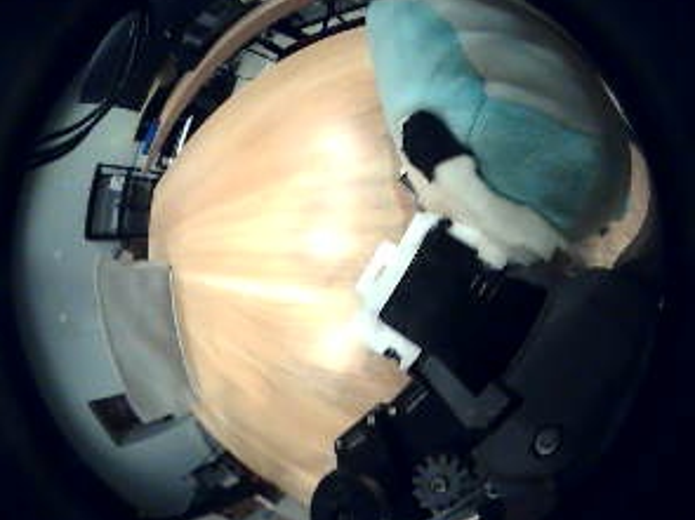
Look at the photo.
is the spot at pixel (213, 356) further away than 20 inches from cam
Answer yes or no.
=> no
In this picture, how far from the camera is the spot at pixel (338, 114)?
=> 4.1 inches
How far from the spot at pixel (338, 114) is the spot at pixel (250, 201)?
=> 4.0 inches
